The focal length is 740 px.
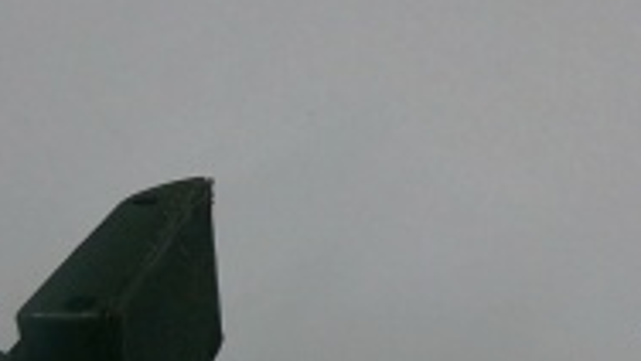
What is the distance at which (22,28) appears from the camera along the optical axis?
26.4 centimetres

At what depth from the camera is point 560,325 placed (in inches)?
7.22

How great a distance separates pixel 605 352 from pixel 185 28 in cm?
17.5

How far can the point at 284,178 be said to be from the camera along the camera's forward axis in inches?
8.57

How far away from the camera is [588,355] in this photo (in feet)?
0.581

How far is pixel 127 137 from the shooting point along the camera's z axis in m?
0.228

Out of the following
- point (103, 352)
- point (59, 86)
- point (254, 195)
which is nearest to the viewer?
point (103, 352)

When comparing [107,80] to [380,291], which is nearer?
[380,291]

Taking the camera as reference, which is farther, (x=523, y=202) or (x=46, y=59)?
(x=46, y=59)

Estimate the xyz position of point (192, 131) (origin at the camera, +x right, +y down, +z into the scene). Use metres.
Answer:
(-0.038, -0.014, 0.231)

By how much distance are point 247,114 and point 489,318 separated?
100mm

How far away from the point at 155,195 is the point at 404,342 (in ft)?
0.313

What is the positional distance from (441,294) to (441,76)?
0.299ft

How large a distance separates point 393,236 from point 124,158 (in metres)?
0.081

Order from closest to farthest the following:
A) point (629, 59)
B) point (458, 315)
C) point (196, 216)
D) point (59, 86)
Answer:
point (196, 216) → point (458, 315) → point (59, 86) → point (629, 59)

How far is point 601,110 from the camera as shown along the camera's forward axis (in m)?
0.244

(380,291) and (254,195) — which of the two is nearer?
(380,291)

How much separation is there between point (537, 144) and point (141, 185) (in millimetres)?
120

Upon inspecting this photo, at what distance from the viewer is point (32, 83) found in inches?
9.63

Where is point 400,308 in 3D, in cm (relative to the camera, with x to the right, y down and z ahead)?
(2.1, 3.3, 18.7)

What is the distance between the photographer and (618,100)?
0.814 feet

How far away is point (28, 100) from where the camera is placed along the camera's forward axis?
239 millimetres

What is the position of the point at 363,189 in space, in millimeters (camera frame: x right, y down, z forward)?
(13, 3, 215)
